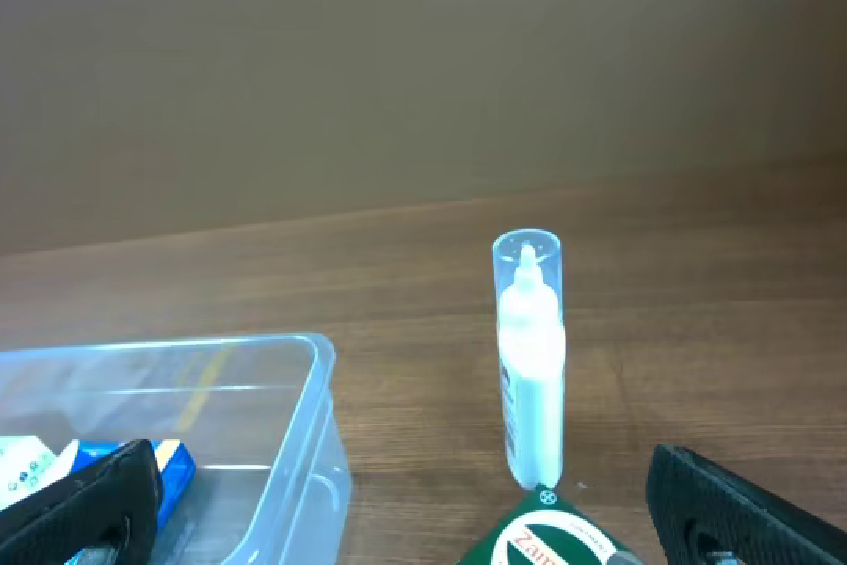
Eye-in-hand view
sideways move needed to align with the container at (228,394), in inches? Roughly 4.4 inches to the left for the container at (228,394).
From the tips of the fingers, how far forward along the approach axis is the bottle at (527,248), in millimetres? Still 126 millimetres.
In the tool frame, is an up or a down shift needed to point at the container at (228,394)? In the tool frame, the vertical direction toward the container at (228,394) is down.
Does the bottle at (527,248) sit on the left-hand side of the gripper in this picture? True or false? False
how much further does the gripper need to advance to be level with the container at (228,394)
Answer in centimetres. 16.9 centimetres ahead.
